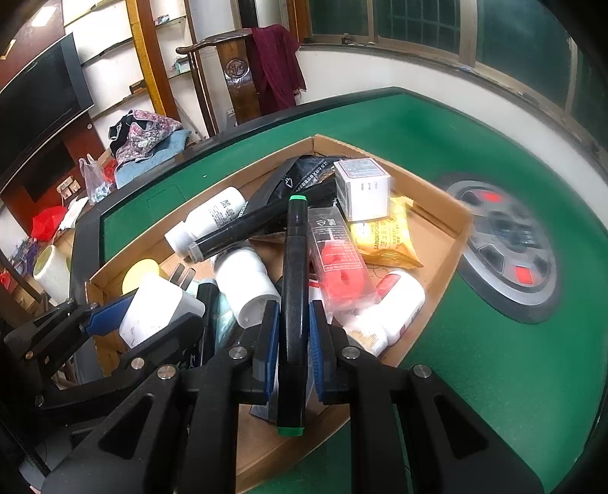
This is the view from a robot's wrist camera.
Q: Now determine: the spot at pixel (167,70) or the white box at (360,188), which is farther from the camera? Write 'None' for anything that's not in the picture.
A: spot at pixel (167,70)
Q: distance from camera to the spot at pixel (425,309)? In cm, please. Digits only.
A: 13.1
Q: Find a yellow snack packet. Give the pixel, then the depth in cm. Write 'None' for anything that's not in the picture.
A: (383,236), 16.3 cm
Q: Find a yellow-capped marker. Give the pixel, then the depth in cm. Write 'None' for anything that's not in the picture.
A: None
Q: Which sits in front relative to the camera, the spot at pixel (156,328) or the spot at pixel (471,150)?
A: spot at pixel (156,328)
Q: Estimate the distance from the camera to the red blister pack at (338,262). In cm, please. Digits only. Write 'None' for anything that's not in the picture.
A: 14.0
